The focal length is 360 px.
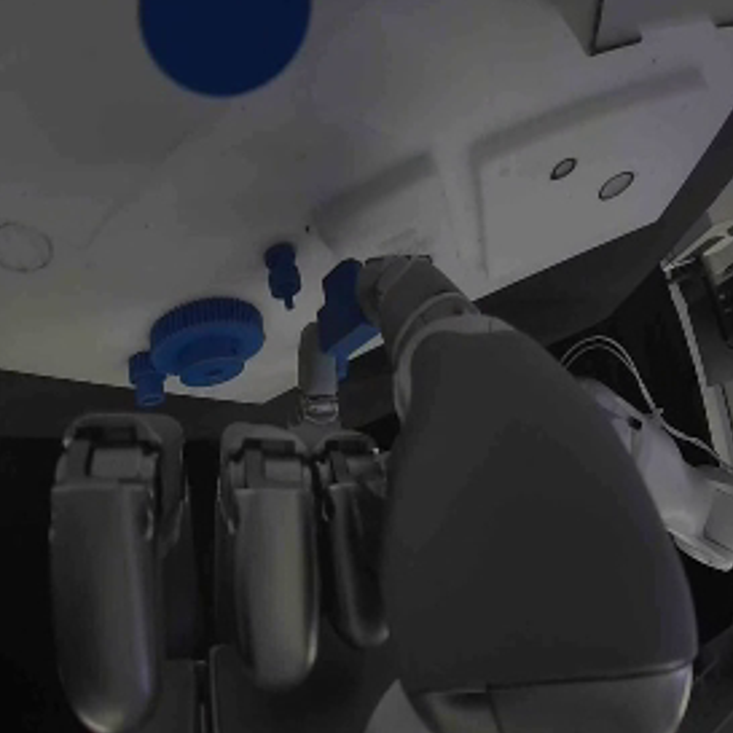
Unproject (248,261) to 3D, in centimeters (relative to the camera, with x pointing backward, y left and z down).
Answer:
(-15.2, 5.2, -3.7)

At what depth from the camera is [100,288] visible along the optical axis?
0.411 feet

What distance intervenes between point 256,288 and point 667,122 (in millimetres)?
211

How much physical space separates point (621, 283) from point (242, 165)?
45.6 cm

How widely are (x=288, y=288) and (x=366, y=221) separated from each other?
0.130ft

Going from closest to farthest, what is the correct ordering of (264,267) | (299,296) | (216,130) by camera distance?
(216,130) → (264,267) → (299,296)

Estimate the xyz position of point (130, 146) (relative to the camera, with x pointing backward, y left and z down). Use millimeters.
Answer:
(-74, 60, -45)

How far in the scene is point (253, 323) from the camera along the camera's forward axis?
183mm

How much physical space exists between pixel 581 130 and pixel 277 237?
0.427 feet

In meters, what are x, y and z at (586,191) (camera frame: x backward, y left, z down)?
(-0.161, -0.115, -0.076)

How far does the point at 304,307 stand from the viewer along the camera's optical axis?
0.203 meters

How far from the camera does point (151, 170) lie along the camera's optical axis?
0.086 meters

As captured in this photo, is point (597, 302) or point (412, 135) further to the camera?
point (597, 302)

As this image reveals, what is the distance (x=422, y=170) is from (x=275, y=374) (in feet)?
0.633

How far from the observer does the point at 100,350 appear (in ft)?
0.526

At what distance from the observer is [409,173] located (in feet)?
0.426

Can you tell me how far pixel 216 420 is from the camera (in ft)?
1.145

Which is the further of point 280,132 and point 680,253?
point 680,253

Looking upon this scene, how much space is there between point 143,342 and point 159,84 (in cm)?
13.6

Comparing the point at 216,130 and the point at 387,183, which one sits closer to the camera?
the point at 216,130

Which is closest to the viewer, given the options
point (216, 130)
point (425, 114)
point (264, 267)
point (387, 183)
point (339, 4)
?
point (339, 4)

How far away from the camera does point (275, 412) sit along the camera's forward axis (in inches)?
15.38

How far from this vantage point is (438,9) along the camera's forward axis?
77 millimetres
